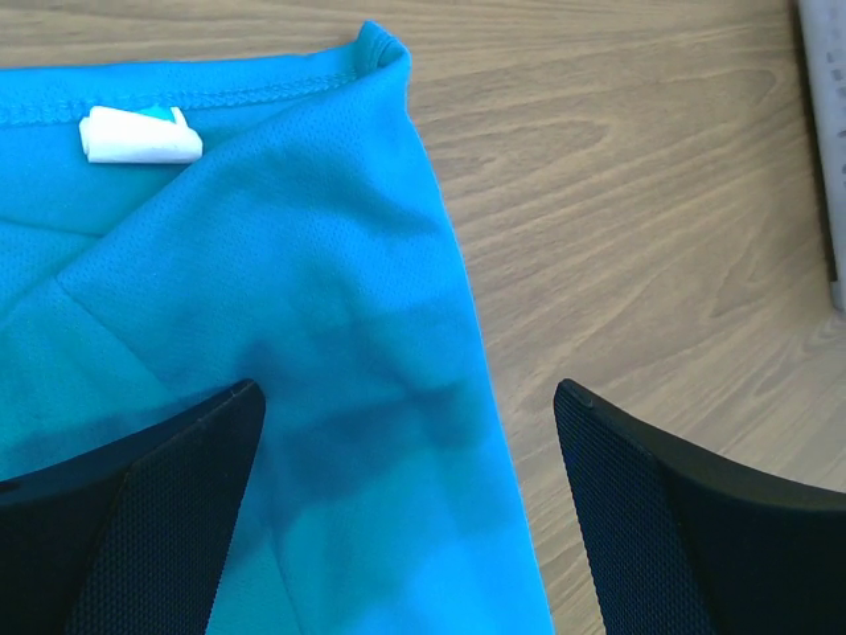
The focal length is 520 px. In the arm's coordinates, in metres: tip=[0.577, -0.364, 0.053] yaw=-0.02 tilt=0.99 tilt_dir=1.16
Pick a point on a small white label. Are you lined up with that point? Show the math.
Small white label: at (139, 136)
Going straight down, the gripper lands at: (383, 384)
Offset right in the picture: about -0.067 m
Offset up in the picture: about 0.065 m
Picture right, in the arm's axes = (cos(yaw), sin(yaw)) = (cos(-0.02), sin(-0.02)) = (1.000, -0.020)
Picture up, in the arm's axes = (-sin(yaw), cos(yaw)) = (0.020, 1.000)
Move = offset right * picture right + offset up * picture up = -0.067 * (1.000, -0.020) + 0.065 * (0.020, 1.000) = (-0.066, 0.066) m
New position = tip + move = (0.577, -0.364) + (-0.066, 0.066) = (0.511, -0.298) m
Length of the move = sqrt((-0.066)^2 + 0.066^2) = 0.093 m
Lined up (within 0.02 m)? 0.093 >= 0.02, so no
